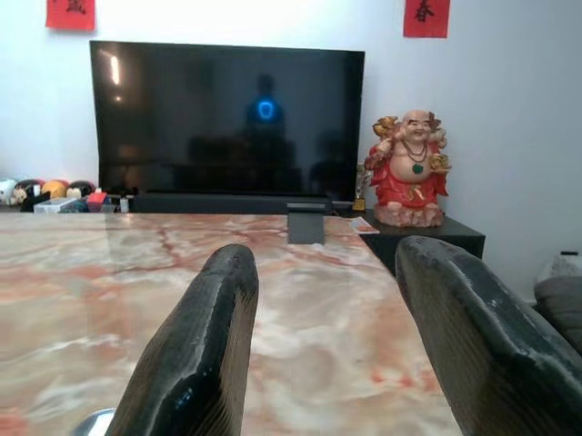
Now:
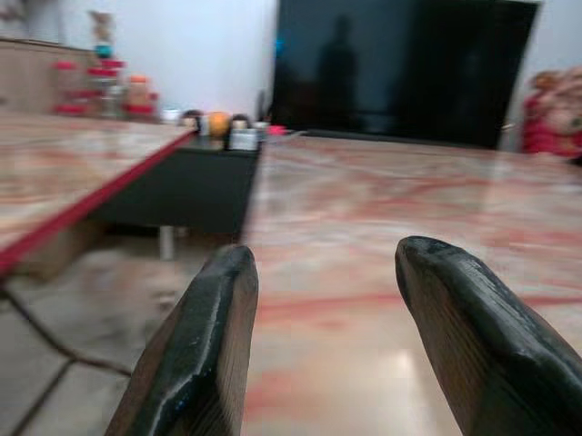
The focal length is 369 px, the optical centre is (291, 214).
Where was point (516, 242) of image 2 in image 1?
out of view
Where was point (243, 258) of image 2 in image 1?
on the gripper
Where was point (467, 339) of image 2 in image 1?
on the gripper
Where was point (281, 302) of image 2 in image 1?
out of view
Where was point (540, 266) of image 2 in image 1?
out of view
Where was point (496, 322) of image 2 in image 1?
on the gripper
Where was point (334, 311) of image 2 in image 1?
out of view
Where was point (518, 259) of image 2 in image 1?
out of view
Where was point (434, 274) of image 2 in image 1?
on the gripper
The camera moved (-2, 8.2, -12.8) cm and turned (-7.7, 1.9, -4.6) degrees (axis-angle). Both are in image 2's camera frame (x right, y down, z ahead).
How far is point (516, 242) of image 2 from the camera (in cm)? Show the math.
Same point in image 1: out of view, so can't triangulate
Depth ≈ 40.4 cm
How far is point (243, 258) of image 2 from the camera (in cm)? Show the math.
Same point in image 1: it moves with the camera, so can't triangulate
Depth ≈ 9.0 cm
